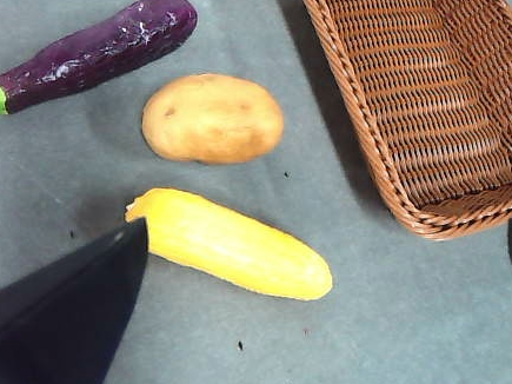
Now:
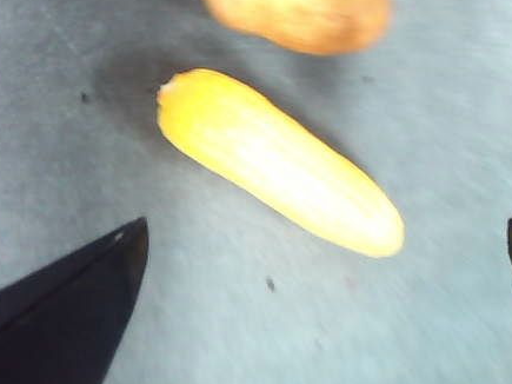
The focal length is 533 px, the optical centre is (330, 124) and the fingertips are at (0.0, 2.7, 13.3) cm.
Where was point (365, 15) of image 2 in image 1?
[264, 123]
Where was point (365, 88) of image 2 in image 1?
[285, 181]
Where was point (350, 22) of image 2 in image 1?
[253, 130]
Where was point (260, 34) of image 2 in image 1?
[194, 158]
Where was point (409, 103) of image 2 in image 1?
[322, 184]
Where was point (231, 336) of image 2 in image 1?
out of view
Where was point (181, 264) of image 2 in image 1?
[165, 342]
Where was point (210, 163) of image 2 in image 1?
[170, 252]
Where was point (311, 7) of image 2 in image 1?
[223, 127]
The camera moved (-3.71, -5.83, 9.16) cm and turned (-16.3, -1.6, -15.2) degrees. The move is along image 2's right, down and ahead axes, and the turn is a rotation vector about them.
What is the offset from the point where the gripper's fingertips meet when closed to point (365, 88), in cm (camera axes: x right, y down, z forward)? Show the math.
Match in image 1: (285, 181)
Lens distortion: small
Without the rotation = (285, 181) rotated by (16.3, 1.6, 15.2) degrees = (306, 18)
Parallax in y = 18 - 88 = -70 px
Pixels from centre = 18 - 124 = -106 px
Depth = (focal length * move down - pixels from centre * move ahead) / parallax = (533 * (-5.83) - (-106) * 9.16) / (-70) = (-3107.39 - (-970.96)) / (-70) = -2136.43 / (-70) = 30.5 cm
Right of the camera = (x - centre x) * depth / focal length = (365 - 330) * 30.5 / 533 = 2.0 cm
Down from the camera = (y - centre y) * depth / focal length = (88 - 124) * 30.5 / 533 = -2.1 cm
Offset = (right, down, depth) - fingertips = (2.0, -2.1, 30.5) - (0.0, 2.7, 13.3) = (2.0, -4.8, 17.2) cm
Between the fingers? no
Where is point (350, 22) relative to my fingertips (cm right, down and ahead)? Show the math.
Match in image 1: (253, 130)
Lens distortion: small
Without the rotation = (253, 130) rotated by (16.3, 1.6, 15.2) degrees = (287, -43)
Parallax in y = -43 - 22 = -65 px
Pixels from centre = -43 - 124 = -167 px
Depth = (focal length * move down - pixels from centre * move ahead) / parallax = (533 * (-5.83) - (-167) * 9.16) / (-65) = (-3107.39 - (-1529.72)) / (-65) = -1577.67 / (-65) = 24.3 cm
Right of the camera = (x - centre x) * depth / focal length = (350 - 330) * 24.3 / 533 = 0.9 cm
Down from the camera = (y - centre y) * depth / focal length = (22 - 124) * 24.3 / 533 = -4.7 cm
Offset = (right, down, depth) - fingertips = (0.9, -4.7, 24.3) - (0.0, 2.7, 13.3) = (0.9, -7.4, 11.0) cm
Between the fingers? no
